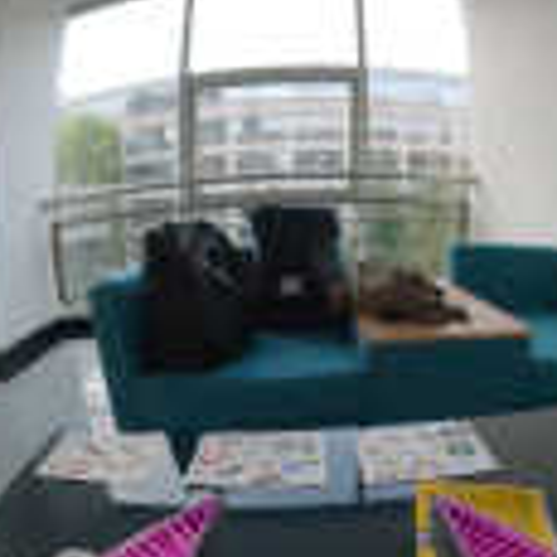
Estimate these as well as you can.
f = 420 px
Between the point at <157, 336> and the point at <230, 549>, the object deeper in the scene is the point at <157, 336>.
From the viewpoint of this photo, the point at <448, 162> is 2.89 m away.
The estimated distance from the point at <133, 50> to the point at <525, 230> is 3.12 m.
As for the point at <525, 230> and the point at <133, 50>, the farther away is the point at <133, 50>.
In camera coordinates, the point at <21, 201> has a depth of 2.63 m.
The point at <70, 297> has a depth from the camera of 3.18 m.
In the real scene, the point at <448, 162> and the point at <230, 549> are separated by 3.03 m, point to point.
